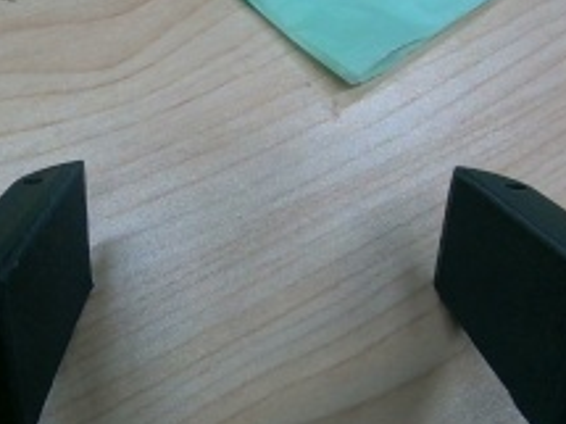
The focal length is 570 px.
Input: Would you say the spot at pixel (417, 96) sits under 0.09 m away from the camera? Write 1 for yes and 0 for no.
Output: 0
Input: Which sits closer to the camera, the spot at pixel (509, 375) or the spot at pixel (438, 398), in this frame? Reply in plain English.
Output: Closer: the spot at pixel (509, 375)
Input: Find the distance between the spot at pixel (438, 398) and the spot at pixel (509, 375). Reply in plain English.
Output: Estimated: 0.024 m.
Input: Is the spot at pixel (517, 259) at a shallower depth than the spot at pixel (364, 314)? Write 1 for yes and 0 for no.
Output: 1
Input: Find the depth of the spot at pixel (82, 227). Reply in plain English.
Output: Depth: 0.087 m.
